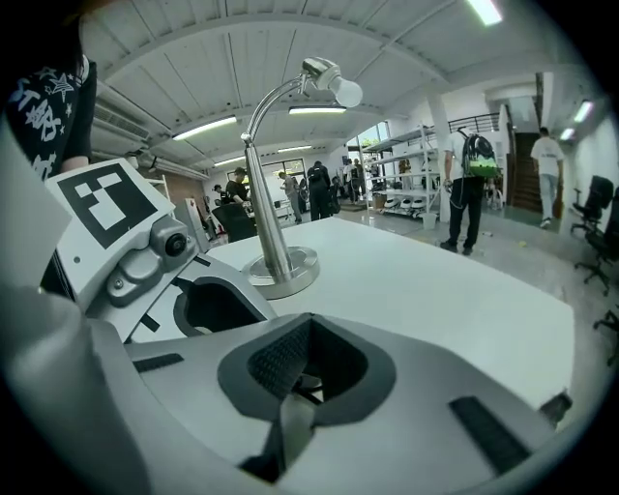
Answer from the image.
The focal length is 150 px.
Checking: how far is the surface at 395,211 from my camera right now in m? 3.09 metres
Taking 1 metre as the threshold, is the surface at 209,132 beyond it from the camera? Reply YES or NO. YES
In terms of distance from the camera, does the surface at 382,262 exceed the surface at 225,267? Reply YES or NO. YES
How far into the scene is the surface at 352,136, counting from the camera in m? 4.30 metres
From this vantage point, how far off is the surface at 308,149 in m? 4.74 metres
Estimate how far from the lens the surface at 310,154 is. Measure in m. 4.80 metres
